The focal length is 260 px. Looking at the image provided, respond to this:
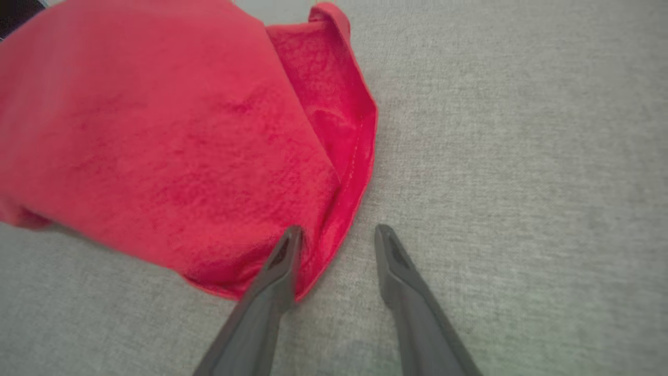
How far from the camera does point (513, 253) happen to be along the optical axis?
82mm

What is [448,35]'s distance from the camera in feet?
0.501

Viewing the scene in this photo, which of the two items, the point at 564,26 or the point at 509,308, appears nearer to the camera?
the point at 509,308

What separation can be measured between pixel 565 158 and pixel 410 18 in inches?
5.77

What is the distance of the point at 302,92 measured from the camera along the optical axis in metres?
0.116

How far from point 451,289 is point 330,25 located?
0.118m

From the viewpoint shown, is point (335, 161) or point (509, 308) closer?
point (509, 308)

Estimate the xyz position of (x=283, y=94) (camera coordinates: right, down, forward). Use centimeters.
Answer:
(-2.0, -4.8, 10.6)

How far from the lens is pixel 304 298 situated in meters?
0.092

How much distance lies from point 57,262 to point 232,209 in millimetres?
121

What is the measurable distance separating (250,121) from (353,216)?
5.5 cm

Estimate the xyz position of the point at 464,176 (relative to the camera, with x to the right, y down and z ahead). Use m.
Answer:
(0.051, -0.013, 0.099)

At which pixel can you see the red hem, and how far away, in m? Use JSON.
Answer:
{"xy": [360, 151], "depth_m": 0.108}

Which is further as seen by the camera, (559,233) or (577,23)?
(577,23)

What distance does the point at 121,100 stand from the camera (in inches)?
3.72

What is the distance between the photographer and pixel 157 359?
0.096 meters

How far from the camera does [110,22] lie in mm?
103

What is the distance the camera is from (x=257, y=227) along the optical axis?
0.331 feet
